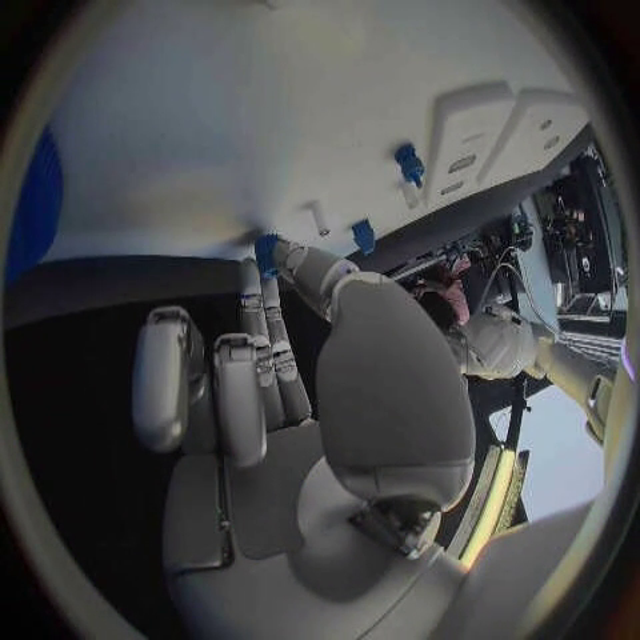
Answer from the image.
Seen from the camera, point (x=331, y=174) lies at a depth of 4 in.
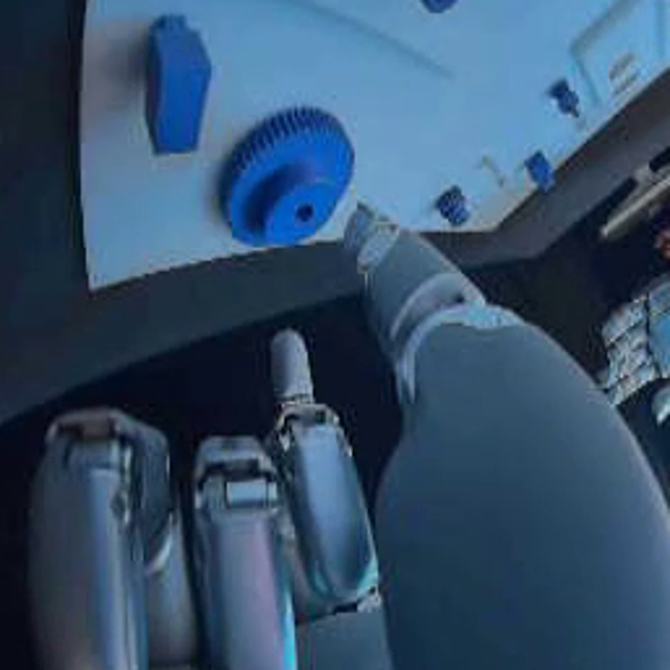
Seen from the camera, point (x=199, y=191) lies at a depth of 6 in.
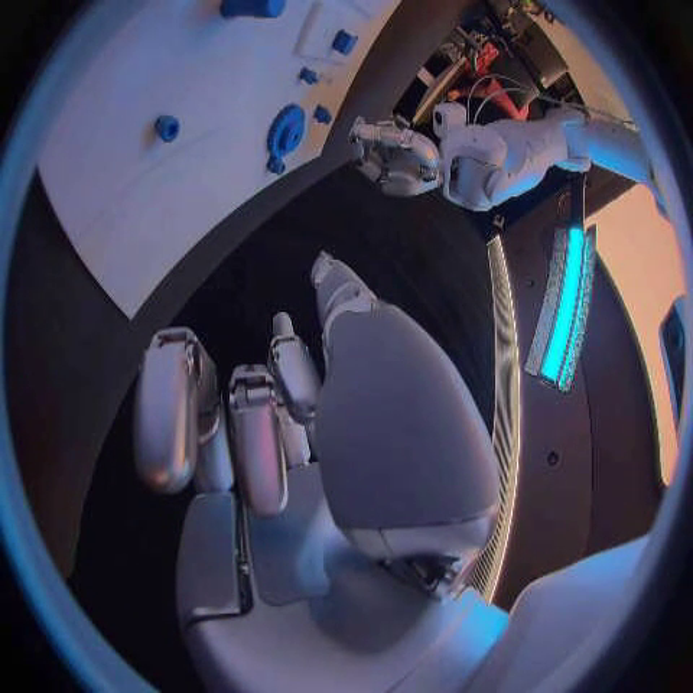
Seen from the camera, point (x=202, y=266) lies at a depth of 10 in.
